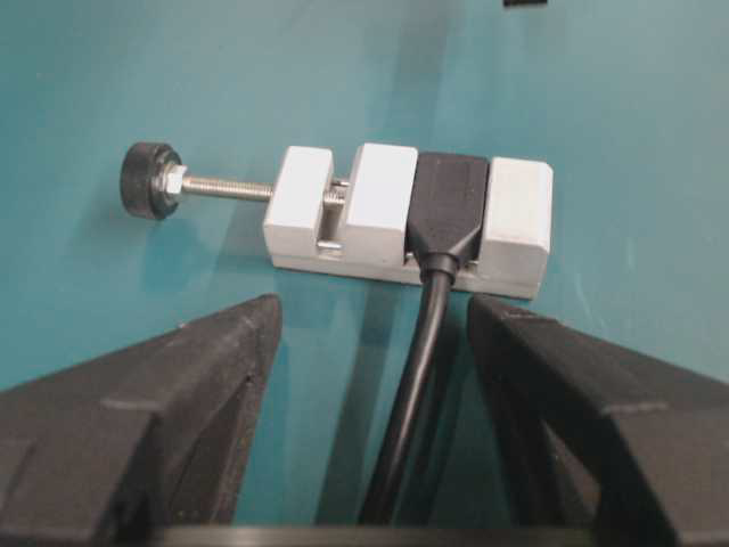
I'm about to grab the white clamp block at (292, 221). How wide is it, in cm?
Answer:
The white clamp block at (292, 221): about 1.3 centimetres.
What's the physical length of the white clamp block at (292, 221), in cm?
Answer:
around 2.8 centimetres
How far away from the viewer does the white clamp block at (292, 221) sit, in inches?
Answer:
I'd estimate 6.6 inches.
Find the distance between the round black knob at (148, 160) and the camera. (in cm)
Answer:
Roughly 17.1 centimetres.
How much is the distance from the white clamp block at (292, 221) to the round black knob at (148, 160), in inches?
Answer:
Estimated: 1.5 inches.
